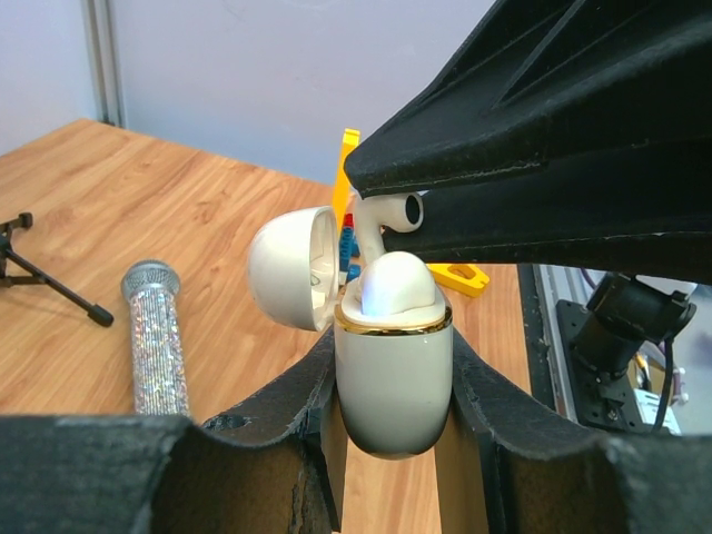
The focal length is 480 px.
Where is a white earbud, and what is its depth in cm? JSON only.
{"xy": [388, 210], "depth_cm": 11.1}
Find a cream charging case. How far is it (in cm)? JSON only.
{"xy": [392, 345], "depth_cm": 8.1}
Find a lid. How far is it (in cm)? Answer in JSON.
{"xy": [294, 249], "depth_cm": 8.5}
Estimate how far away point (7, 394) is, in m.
0.38
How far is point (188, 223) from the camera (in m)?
0.60
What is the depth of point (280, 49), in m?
0.71
